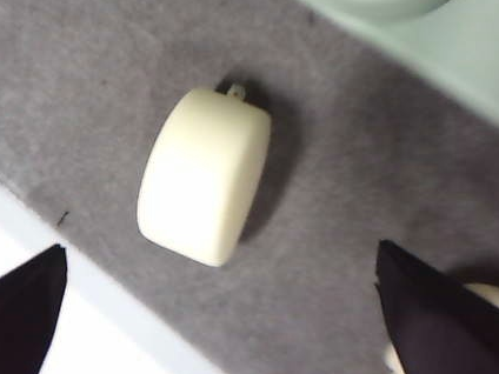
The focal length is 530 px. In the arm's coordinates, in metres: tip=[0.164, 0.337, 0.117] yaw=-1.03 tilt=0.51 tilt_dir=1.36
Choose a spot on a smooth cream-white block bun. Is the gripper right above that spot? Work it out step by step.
Smooth cream-white block bun: at (203, 174)
Spot straight below the gripper: (311, 202)
Error right in the image ~ -0.028 m
Error up in the image ~ 0.013 m
Image right, in the arm's axes = (cos(yaw), sin(yaw)) = (cos(-1.03), sin(-1.03)) = (0.515, -0.857)
Image up, in the arm's axes = (-sin(yaw), cos(yaw)) = (0.857, 0.515)
Move = error right * image right + error up * image up = -0.028 * (0.515, -0.857) + 0.013 * (0.857, 0.515) = (-0.003, 0.031) m
Target = tip + move = (0.164, 0.337) + (-0.003, 0.031) = (0.161, 0.368) m
Distance to move = sqrt((-0.003)**2 + 0.031**2) = 0.031 m
Lined up (within 0.02 m)? 0.031 >= 0.02, so no
